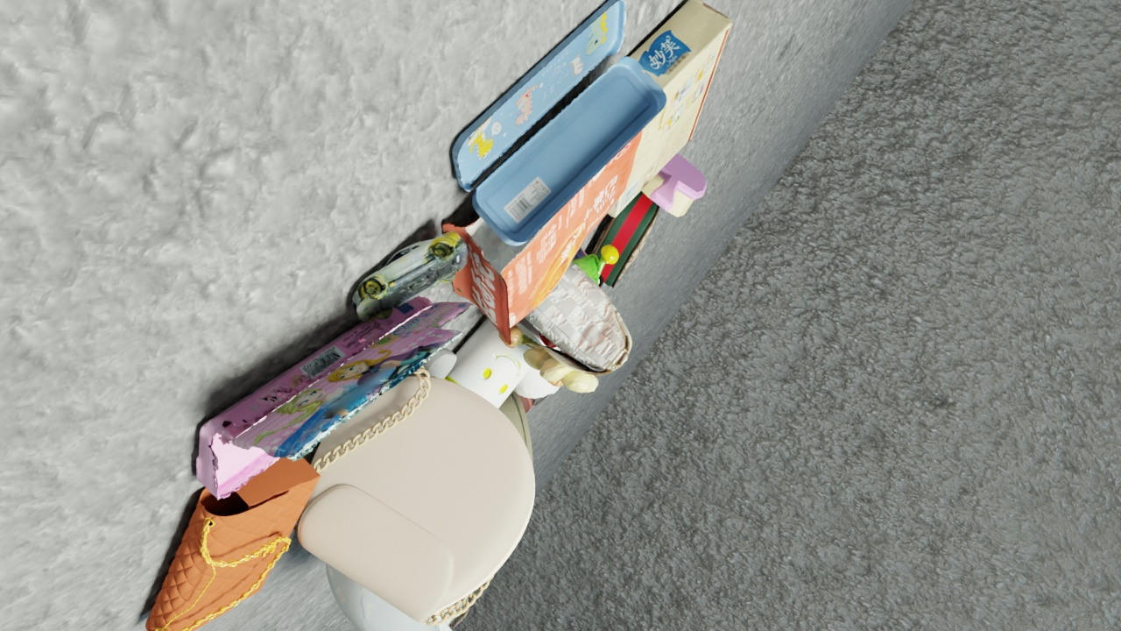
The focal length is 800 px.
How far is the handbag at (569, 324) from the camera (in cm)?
89.7
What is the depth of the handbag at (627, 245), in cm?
118.6
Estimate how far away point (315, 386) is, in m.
0.605
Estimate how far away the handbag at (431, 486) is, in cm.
77.9
